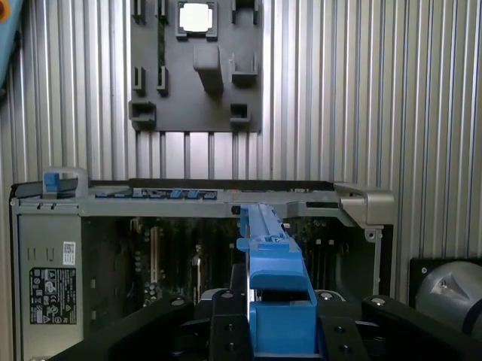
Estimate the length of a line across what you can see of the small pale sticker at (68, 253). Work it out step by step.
Real size ≈ 2.5 cm
Edges: (68, 242), (68, 265)
Apparent size = 265 - 242 = 23 px
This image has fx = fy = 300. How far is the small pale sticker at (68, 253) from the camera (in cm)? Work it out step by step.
Depth = focal length · real size / apparent size = 300 · 2.5 / 23 = 32.6 cm
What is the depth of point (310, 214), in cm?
34.1
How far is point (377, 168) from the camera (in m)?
0.497
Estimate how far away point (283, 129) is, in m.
0.489
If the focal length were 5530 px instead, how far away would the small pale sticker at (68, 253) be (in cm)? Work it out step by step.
Depth = focal length · real size / apparent size = 5530 · 2.5 / 23 = 601.1 cm
